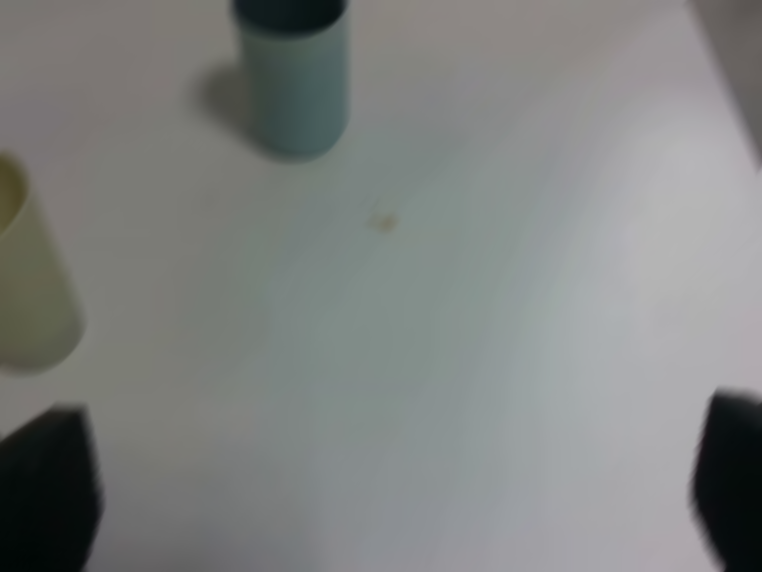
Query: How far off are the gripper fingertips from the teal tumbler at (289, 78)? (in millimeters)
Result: 353
